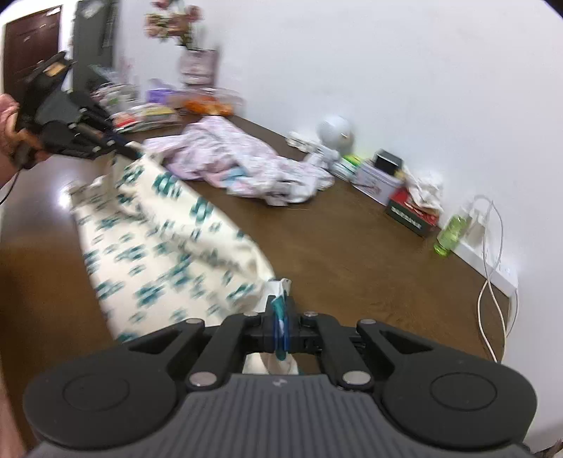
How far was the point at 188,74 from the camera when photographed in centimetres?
86.4

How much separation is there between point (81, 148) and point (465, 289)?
621 mm

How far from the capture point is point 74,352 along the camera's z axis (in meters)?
0.198

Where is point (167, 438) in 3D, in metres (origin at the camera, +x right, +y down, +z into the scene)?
(-0.021, 0.037, 0.034)

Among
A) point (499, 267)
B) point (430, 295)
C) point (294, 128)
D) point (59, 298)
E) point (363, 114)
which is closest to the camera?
point (59, 298)

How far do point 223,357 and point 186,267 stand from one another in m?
0.266

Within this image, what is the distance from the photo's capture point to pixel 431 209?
1.563 feet

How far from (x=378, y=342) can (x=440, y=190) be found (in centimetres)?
50.3

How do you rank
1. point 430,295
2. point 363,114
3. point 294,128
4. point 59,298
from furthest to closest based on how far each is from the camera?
1. point 294,128
2. point 363,114
3. point 430,295
4. point 59,298

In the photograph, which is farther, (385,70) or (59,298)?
(385,70)

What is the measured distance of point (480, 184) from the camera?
426 mm

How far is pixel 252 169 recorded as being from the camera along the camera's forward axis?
1.618 ft

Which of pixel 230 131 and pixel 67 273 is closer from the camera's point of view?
pixel 67 273

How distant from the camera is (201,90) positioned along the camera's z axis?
875mm

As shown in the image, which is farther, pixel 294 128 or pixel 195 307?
pixel 294 128

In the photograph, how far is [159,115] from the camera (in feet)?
2.305

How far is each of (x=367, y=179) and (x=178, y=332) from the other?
54.7 cm

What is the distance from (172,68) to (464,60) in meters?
1.466

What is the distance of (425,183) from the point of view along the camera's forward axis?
47.0 cm

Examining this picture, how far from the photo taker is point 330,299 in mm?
325

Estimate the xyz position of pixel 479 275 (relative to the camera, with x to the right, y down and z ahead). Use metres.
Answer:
(0.396, 0.074, 0.411)

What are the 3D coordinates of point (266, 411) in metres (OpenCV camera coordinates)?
(-0.003, 0.035, 0.045)

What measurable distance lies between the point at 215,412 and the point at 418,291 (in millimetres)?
388
